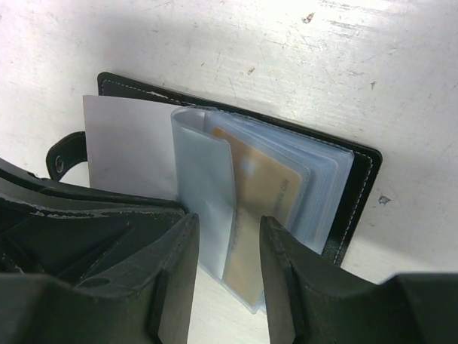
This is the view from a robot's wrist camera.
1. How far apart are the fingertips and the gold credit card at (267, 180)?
about 2.6 cm
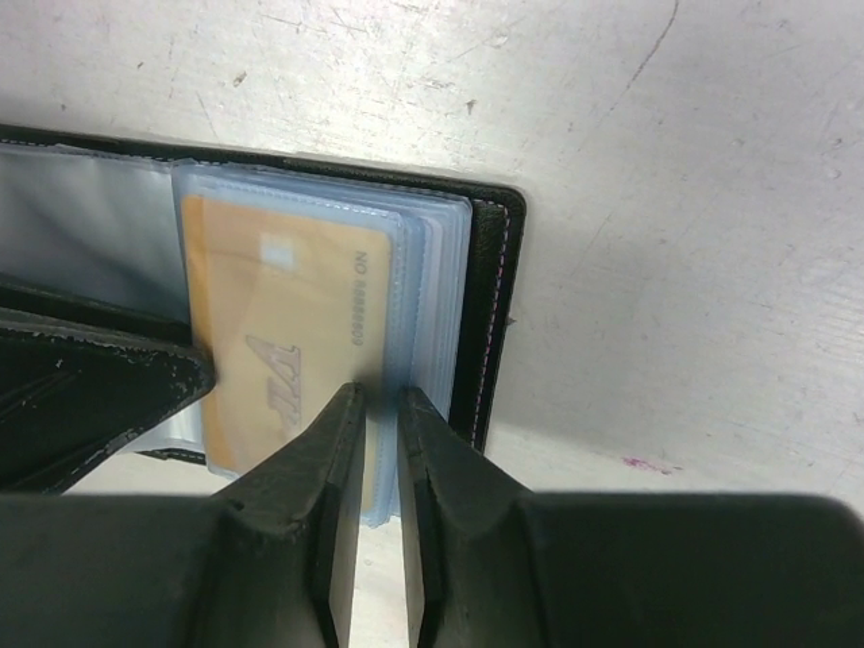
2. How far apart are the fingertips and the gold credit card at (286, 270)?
about 3.9 cm
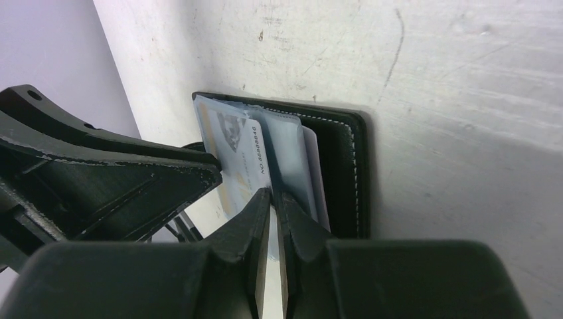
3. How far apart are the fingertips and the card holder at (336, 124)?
about 6.4 cm
